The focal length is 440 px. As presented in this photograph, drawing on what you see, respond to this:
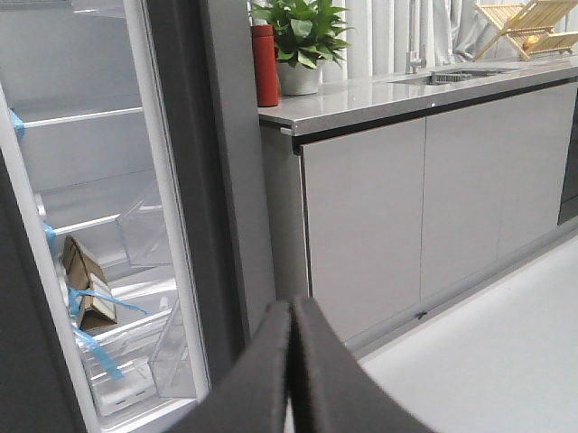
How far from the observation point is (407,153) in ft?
4.678

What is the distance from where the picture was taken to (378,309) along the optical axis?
1.523 meters

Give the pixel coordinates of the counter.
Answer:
(406, 90)

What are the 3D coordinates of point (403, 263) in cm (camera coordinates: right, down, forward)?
(38.6, 19.8, 154.2)

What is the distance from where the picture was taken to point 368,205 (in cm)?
137.1

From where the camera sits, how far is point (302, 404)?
0.081 m

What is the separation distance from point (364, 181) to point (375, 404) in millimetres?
1286

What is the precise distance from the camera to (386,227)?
1.443 meters

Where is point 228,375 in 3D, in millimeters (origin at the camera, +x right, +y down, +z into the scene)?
(-11, 29, 77)

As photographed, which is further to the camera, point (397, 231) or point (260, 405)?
point (397, 231)

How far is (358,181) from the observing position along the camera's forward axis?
4.323ft

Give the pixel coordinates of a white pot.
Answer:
(300,80)

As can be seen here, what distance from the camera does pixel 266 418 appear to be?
0.065 m

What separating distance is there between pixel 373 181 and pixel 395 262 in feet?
1.076

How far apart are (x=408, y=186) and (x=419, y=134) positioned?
0.170m

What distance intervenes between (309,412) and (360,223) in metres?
1.315

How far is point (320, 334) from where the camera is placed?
94 mm

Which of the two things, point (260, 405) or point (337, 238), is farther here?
point (337, 238)

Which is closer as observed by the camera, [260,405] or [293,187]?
[260,405]
